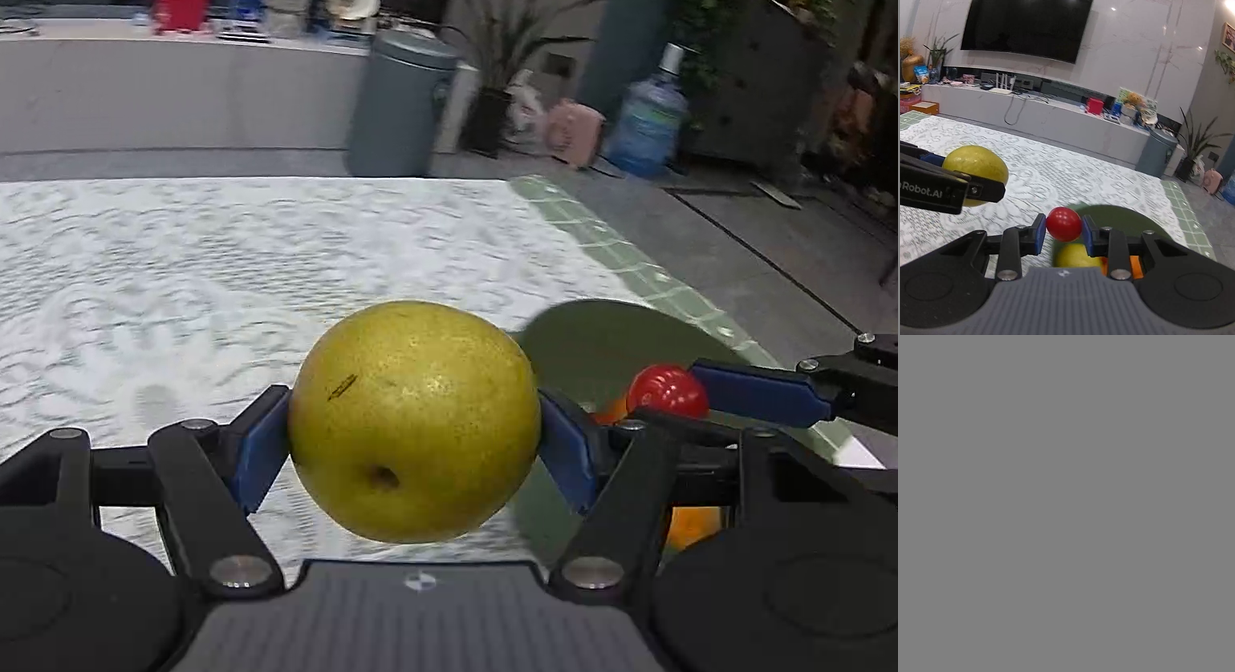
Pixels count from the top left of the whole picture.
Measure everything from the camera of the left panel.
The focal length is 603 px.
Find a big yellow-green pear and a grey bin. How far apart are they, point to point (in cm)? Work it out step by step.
Big yellow-green pear: at (413, 422), depth ≈ 11.4 cm
Grey bin: at (404, 105), depth ≈ 153.3 cm
Difference in the image plane ≈ 42.7 cm
Depth difference = 153.3 − 11.4 = 141.9 cm
Straight-line distance = √(difference in the image plane² + depth difference²) = √(42.7² + 141.9²) = 148.2 cm
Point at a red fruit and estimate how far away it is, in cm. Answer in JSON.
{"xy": [669, 392], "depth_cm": 18.3}
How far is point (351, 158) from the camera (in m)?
1.676
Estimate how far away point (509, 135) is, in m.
2.118
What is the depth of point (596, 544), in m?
0.065
